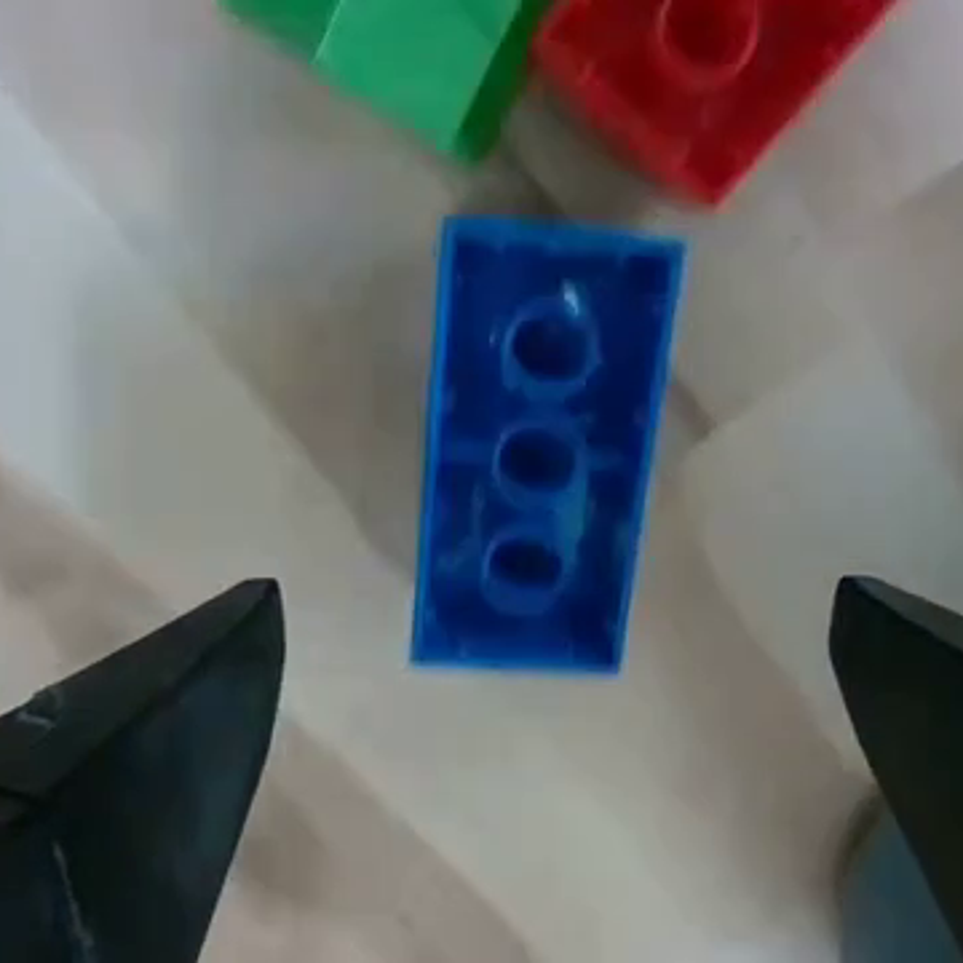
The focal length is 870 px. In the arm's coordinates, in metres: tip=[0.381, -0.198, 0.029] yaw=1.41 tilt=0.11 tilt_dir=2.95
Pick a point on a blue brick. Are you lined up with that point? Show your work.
Blue brick: pixel (544, 445)
Going straight down, the gripper lands at: (567, 572)
Offset right in the picture ~ -0.003 m
Offset up in the picture ~ 0.019 m
Picture right, in the arm's axes = (cos(yaw), sin(yaw)) = (cos(1.41), sin(1.41)) = (0.160, 0.987)
Picture up, in the arm's axes = (-sin(yaw), cos(yaw)) = (-0.987, 0.160)
Move = offset right * picture right + offset up * picture up = -0.003 * (0.160, 0.987) + 0.019 * (-0.987, 0.160) = (-0.019, 0.000) m
New position = tip + move = (0.381, -0.198) + (-0.019, 0.000) = (0.362, -0.198) m
Length of the move = sqrt((-0.019)**2 + 0.000**2) = 0.019 m
Lined up (within 0.02 m)? 0.019 < 0.02, so yes
